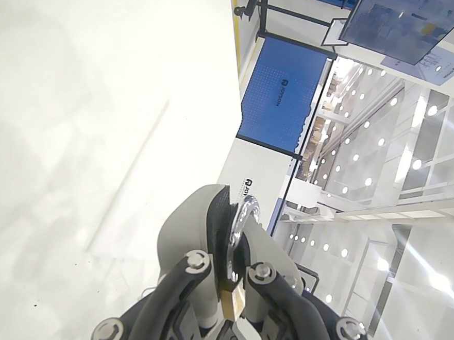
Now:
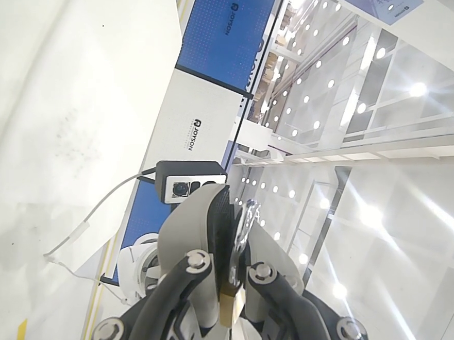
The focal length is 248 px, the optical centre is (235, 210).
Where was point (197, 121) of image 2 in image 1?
[248, 180]
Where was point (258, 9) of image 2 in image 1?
[306, 82]
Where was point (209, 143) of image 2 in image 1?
[260, 201]
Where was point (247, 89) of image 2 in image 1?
[296, 150]
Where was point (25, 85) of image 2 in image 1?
[132, 167]
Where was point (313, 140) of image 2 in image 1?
[366, 197]
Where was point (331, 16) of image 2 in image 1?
[376, 81]
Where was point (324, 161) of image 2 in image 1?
[379, 219]
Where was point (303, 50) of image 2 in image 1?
[351, 113]
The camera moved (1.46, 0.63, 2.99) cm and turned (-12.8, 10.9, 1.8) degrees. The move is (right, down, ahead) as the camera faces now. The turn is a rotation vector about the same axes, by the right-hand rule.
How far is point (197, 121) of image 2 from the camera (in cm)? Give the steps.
Same point in image 1: (248, 180)
Lens distortion: small
With the camera's turn undone = (248, 180) rotated by (12.8, -10.9, -1.8) degrees = (198, 121)
Disparity in x = 198 − 197 = 1 px, too small to triangulate
Depth ≈ 308.6 cm
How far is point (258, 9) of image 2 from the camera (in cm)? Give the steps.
Same point in image 1: (306, 82)
Lens distortion: too large to triangulate
Depth ≈ 290.7 cm
